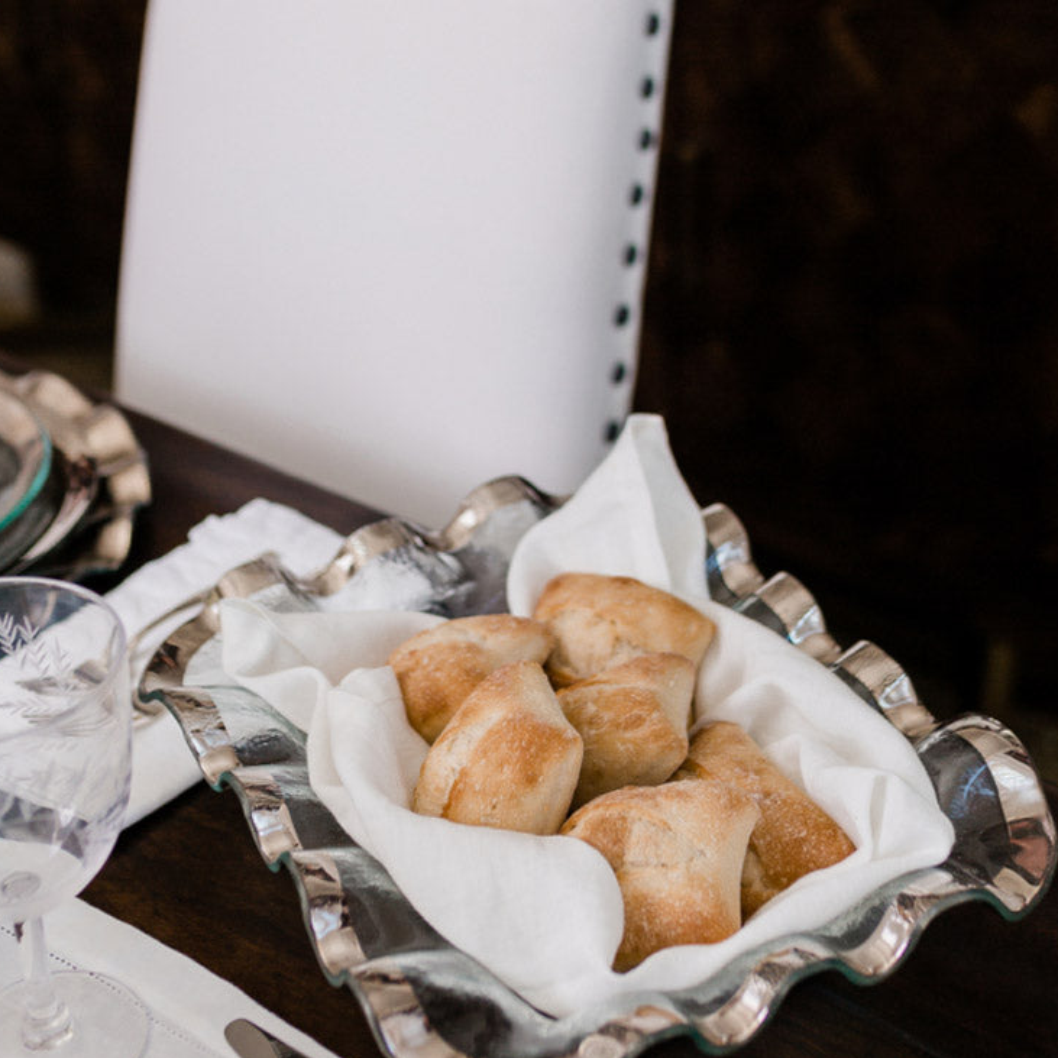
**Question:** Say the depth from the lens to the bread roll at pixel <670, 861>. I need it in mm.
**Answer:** 831

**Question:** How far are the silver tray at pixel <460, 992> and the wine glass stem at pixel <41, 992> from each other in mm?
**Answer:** 177

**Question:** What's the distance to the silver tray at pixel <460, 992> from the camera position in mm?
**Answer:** 799

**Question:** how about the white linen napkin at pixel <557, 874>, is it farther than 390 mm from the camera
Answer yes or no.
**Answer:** Yes.

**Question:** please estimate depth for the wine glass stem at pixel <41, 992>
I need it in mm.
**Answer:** 862

